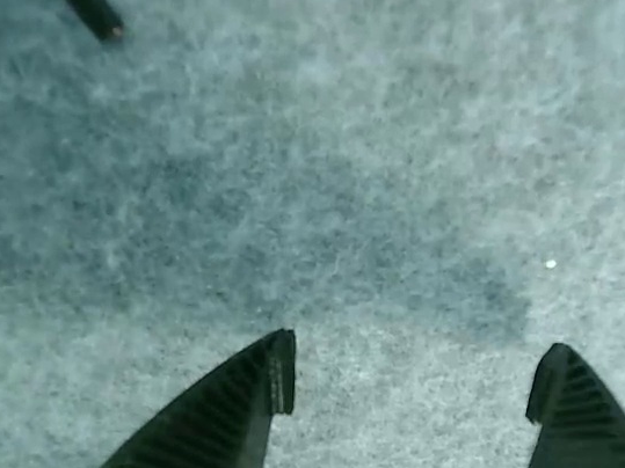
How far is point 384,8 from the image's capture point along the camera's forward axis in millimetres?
98

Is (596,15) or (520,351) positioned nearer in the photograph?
(596,15)

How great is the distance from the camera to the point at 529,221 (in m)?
0.111

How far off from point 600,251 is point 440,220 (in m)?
0.036

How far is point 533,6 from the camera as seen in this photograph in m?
0.096

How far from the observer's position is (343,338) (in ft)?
0.406

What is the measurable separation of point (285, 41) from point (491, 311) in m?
0.074

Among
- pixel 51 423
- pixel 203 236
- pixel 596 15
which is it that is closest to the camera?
pixel 596 15

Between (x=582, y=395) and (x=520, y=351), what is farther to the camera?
(x=520, y=351)

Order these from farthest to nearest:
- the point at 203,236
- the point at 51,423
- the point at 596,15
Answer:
the point at 51,423 > the point at 203,236 > the point at 596,15

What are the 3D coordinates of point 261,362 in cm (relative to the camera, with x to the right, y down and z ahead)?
(-1.0, 2.6, 10.7)

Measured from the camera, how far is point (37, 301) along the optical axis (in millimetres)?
125

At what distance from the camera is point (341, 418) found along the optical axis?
13.2 cm

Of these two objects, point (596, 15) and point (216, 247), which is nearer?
point (596, 15)

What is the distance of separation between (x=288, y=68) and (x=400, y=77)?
0.022m

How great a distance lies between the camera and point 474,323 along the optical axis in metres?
0.121

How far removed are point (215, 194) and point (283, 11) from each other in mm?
39

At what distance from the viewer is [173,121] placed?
4.25 inches

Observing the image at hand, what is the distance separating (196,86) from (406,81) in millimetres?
41

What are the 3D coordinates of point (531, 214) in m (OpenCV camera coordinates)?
(0.047, -0.004, 0.110)

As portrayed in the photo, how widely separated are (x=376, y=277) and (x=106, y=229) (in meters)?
0.061

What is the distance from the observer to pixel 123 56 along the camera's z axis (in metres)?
0.104

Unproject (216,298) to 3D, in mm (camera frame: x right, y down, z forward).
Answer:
(-22, 15, 122)
